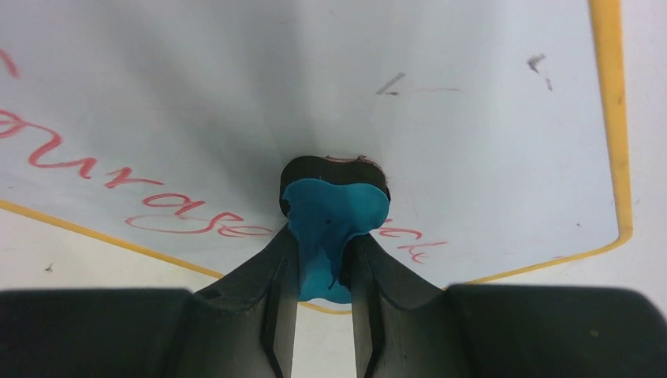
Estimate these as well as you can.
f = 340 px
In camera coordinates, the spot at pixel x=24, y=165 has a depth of 0.12 m.
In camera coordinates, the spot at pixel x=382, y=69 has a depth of 0.10 m.
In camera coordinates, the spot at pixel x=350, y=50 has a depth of 0.09 m.
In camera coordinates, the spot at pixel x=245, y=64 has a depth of 0.10 m.
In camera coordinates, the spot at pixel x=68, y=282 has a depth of 0.22 m.
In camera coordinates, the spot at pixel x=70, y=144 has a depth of 0.12 m.
